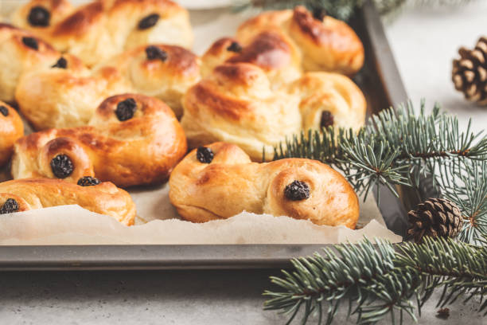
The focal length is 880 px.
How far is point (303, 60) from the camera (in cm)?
72.9
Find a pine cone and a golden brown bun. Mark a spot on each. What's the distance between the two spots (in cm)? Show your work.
Pine cone: at (434, 219), depth ~ 51.4 cm
Golden brown bun: at (259, 189), depth ~ 55.6 cm
Difference in the image plane ~ 10.3 cm
Depth difference = 55.6 - 51.4 = 4.2 cm
Distance = sqrt(difference in the image plane**2 + depth difference**2) = sqrt(10.3**2 + 4.2**2) = 11.1 cm
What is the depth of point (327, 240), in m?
0.52
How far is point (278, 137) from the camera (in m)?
0.63
